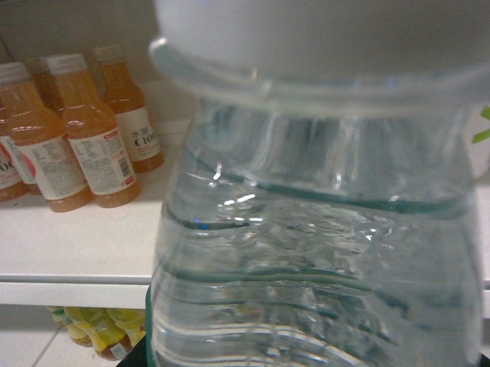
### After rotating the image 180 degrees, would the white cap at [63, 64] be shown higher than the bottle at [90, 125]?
no

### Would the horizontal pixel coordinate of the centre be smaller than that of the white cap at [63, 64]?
no

